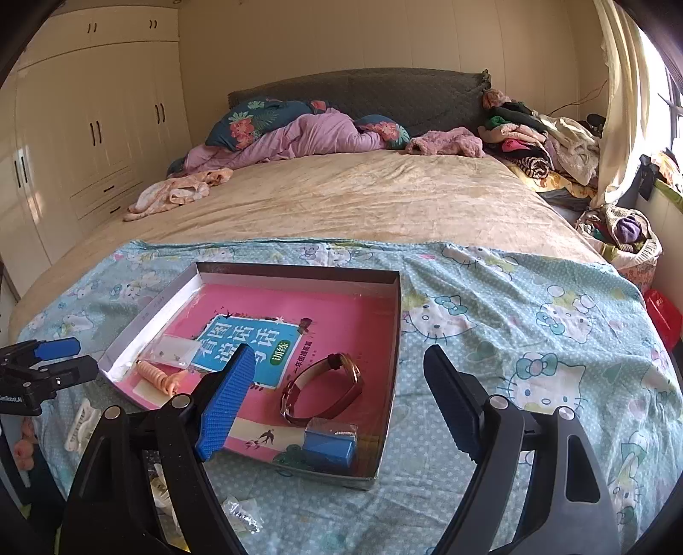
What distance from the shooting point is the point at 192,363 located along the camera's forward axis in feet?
0.786

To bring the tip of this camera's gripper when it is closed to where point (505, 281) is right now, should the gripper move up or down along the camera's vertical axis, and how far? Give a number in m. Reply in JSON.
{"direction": "up", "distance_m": 0.036}

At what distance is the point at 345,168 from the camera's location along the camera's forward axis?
98.4cm

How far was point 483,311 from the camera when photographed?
0.268 m

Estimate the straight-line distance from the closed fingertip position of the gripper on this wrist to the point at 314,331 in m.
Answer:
0.150

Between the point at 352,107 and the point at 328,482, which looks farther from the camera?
the point at 352,107

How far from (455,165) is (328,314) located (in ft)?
3.228

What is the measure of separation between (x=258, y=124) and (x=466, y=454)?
153.9cm

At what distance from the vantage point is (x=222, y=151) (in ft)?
4.079

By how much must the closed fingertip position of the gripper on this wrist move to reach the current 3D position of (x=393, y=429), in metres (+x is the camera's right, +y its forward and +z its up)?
(0.042, 0.050, -0.081)

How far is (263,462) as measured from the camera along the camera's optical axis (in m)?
0.135

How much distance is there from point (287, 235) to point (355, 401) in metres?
0.349

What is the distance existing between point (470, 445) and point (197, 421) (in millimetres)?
89

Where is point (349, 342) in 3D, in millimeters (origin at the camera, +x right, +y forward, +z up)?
(11, 260, -63)

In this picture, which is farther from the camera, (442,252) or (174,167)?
(174,167)

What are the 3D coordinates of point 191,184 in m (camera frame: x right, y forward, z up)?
(-0.636, 0.948, 0.415)

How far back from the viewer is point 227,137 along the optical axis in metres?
1.162

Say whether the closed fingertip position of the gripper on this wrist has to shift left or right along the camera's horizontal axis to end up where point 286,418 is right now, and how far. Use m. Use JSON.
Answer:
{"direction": "left", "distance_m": 0.042}

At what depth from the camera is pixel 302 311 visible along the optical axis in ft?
1.002

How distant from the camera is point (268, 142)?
1.300 m

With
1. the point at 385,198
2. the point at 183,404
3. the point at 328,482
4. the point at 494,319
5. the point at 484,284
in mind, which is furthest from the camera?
the point at 385,198

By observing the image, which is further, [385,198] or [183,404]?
[385,198]

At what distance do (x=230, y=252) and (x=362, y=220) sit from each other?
0.265 meters

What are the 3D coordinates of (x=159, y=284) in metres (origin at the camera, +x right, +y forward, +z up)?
(-0.306, 0.372, -0.008)

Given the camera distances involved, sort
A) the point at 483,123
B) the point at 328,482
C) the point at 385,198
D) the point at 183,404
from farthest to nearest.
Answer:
the point at 483,123
the point at 385,198
the point at 328,482
the point at 183,404

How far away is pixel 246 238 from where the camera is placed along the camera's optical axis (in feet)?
1.638

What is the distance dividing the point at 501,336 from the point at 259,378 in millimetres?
250
